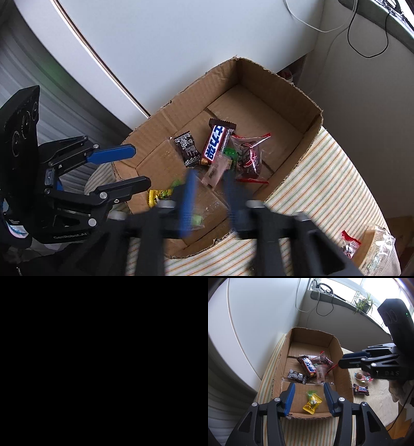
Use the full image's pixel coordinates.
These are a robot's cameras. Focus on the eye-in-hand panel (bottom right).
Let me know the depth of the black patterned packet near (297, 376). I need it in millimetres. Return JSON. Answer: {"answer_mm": 211}
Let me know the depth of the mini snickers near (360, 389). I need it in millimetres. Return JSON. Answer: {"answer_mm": 229}
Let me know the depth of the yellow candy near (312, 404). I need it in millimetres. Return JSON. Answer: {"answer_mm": 174}
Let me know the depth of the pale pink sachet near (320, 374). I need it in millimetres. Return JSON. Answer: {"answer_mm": 222}
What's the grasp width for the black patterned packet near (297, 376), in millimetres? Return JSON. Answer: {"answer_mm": 25}
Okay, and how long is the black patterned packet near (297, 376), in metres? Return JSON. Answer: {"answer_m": 0.052}
